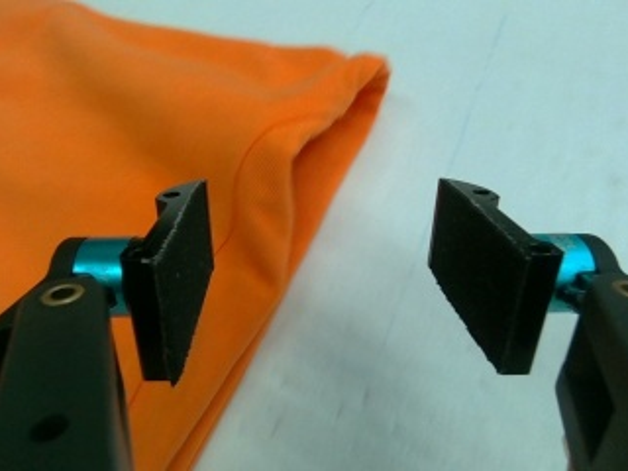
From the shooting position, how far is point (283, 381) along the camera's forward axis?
0.480 feet

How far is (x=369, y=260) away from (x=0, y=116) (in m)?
0.187

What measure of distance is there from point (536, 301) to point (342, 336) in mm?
83

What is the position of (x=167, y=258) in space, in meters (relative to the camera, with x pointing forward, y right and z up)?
(0.078, -0.027, -0.004)

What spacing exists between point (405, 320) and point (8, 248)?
0.157 metres

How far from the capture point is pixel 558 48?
0.722 ft

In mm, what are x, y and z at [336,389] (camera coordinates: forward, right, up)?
(145, 7, -52)

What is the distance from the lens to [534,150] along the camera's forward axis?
190mm

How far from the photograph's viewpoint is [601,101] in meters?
0.201

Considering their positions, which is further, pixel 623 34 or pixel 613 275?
pixel 623 34

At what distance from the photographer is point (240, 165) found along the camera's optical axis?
0.535 feet

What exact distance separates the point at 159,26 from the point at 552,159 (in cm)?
20.4

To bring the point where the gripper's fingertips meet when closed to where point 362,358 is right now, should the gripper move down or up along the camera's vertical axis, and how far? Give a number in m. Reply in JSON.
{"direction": "down", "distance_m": 0.036}

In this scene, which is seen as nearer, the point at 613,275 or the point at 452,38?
the point at 613,275

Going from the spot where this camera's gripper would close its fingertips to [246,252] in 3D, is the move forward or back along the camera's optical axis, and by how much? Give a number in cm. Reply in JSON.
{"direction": "forward", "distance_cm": 4.7}

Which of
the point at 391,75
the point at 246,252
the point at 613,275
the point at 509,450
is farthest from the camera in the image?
the point at 391,75

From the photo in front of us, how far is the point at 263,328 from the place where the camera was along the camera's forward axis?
15.5 centimetres

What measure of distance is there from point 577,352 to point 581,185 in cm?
12.8

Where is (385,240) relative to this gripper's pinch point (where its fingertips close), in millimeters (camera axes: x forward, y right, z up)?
(59, 26, 4)

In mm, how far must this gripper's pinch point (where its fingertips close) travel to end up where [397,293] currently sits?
58

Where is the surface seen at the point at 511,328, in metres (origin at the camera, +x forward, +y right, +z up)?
(0.082, 0.037, -0.018)

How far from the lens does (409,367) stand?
0.483 feet

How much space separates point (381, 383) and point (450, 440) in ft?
0.086

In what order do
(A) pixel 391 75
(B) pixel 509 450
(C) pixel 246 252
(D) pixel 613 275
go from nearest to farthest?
(D) pixel 613 275 → (B) pixel 509 450 → (C) pixel 246 252 → (A) pixel 391 75

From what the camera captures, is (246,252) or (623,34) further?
(623,34)

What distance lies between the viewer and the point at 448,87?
211mm

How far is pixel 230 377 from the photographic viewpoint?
14.7cm
